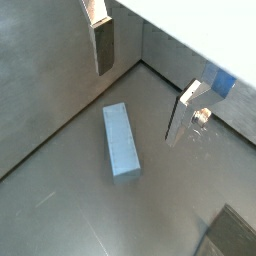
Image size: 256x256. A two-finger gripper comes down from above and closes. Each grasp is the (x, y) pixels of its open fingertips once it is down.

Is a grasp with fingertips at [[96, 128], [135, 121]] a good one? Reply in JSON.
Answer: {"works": true}

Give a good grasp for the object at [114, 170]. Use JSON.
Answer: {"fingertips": [[101, 149], [137, 138]]}

